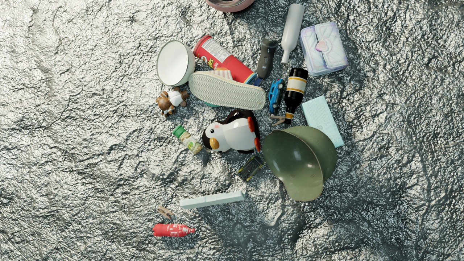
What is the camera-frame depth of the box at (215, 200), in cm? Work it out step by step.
Edges: (179, 205), (244, 194)
Actual size across the line of sight ≈ 20.9 cm
Size in pixels = sqrt((244 - 179)^2 + (205 - 194)^2) = 66 px
Focal length ≈ 330 px
Distance = focal length * actual size / size in pixels = 330 * 20.9 / 66 = 104.5 cm
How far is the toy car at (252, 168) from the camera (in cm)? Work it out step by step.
Edges: (240, 178), (261, 157)
Actual size across the line of sight ≈ 9.7 cm
Size in pixels = sqrt((261 - 240)^2 + (178 - 157)^2) = 30 px
Distance = focal length * actual size / size in pixels = 330 * 9.7 / 30 = 106.7 cm
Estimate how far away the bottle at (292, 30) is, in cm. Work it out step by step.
Edges: (298, 3), (284, 64)
Actual size across the line of sight ≈ 20.8 cm
Size in pixels = sqrt((298 - 284)^2 + (64 - 3)^2) = 63 px
Distance = focal length * actual size / size in pixels = 330 * 20.8 / 63 = 109.0 cm
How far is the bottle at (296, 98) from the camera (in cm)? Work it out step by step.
Edges: (300, 68), (288, 123)
Actual size across the line of sight ≈ 18.7 cm
Size in pixels = sqrt((300 - 288)^2 + (123 - 68)^2) = 56 px
Distance = focal length * actual size / size in pixels = 330 * 18.7 / 56 = 110.2 cm
